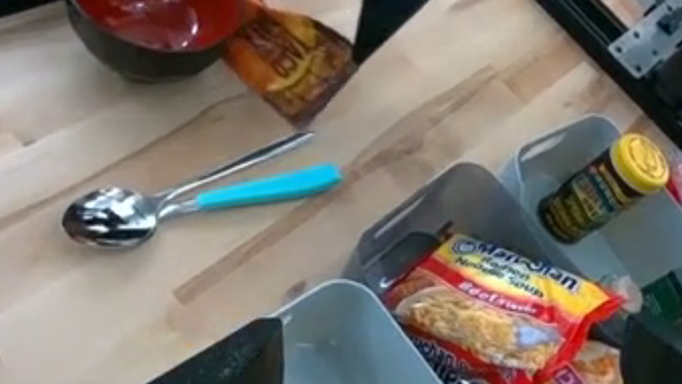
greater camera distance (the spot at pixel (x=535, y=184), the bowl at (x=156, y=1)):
The spot at pixel (x=535, y=184).
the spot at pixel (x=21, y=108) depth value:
445 millimeters.
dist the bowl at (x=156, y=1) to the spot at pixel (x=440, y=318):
304 millimeters.
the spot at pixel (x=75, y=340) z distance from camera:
380 millimeters.
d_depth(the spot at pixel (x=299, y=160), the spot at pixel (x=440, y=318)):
105 millimeters.
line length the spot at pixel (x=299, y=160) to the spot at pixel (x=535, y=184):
217 millimeters.
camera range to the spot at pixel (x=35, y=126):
441 millimeters.
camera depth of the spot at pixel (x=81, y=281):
399 millimeters.
